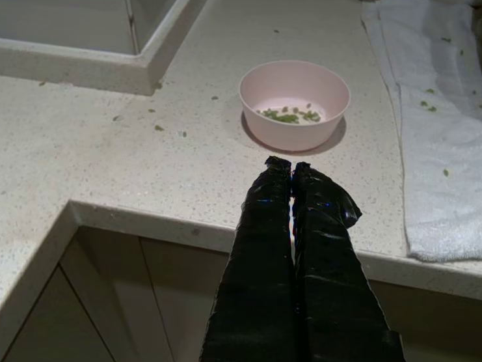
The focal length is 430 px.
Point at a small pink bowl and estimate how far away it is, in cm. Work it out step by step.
Location: (285, 84)
Edge pixels: (243, 106), (348, 106)
Span in the image = 348 - 243 = 105 px
Actual span: about 11.5 cm
Depth = focal length * actual span / span in the image = 430 * 11.5 / 105 = 47.1 cm
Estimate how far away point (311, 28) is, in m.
0.634
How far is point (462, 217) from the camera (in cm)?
39.7
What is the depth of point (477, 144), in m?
0.465
